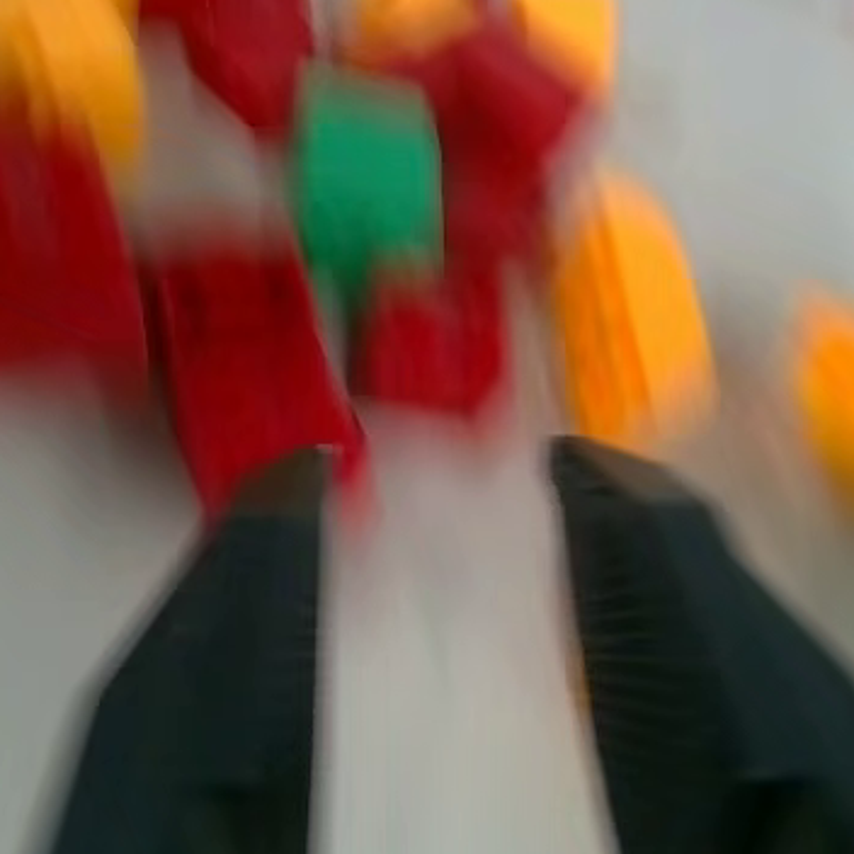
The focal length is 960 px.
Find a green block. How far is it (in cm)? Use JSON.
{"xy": [365, 146], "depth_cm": 21.1}
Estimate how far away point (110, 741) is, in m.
0.07
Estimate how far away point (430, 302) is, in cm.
21.1
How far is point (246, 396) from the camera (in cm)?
18.0
